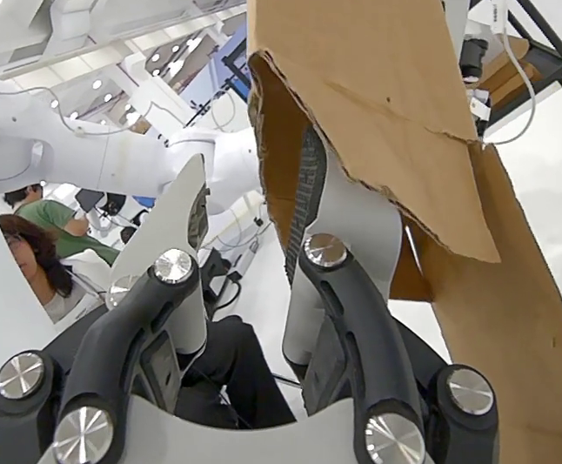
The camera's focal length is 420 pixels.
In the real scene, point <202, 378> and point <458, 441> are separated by 1.07 m, point to point.
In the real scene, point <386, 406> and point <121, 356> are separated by 0.04 m, point to point.
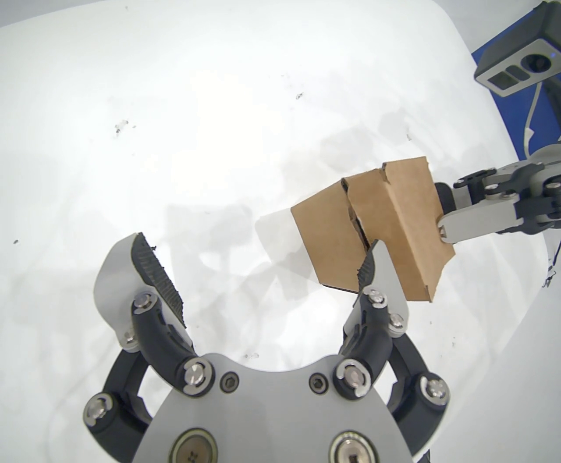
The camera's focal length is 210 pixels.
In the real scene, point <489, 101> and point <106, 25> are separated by 0.60 m, point to point.
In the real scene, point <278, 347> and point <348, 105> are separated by 0.27 m, point to point.
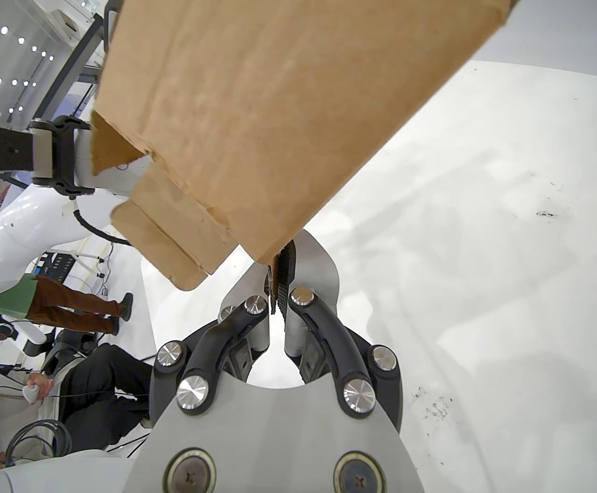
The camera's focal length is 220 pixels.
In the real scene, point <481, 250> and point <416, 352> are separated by 0.10 m, point to point.
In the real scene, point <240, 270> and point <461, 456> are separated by 0.29 m, point to point.
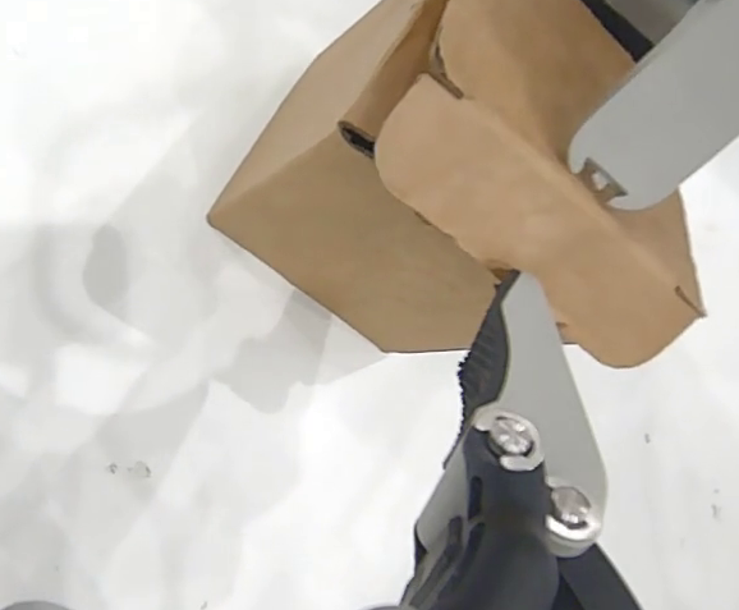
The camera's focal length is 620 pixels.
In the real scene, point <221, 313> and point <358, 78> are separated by 0.08 m, point to point.
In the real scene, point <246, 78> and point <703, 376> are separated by 0.25 m, point to point.
